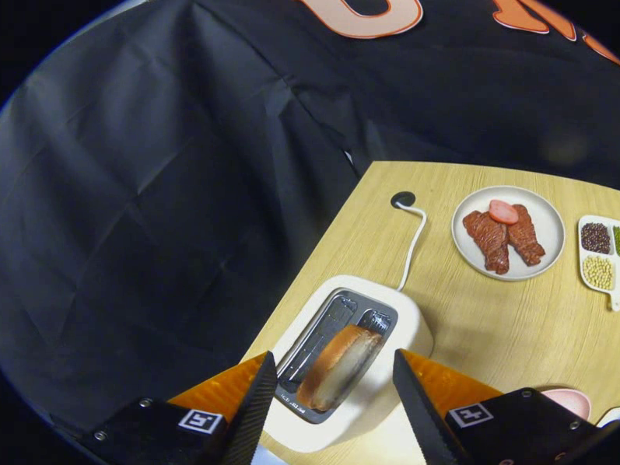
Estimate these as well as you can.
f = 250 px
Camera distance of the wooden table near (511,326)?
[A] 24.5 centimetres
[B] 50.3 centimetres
A
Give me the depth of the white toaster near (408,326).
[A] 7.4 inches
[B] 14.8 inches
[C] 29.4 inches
A
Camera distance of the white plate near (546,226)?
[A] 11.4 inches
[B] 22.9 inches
A
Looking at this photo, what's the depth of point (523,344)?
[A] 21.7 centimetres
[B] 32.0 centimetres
A
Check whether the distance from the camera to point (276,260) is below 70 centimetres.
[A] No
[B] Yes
A
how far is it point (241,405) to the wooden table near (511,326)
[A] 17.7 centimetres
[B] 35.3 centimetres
B
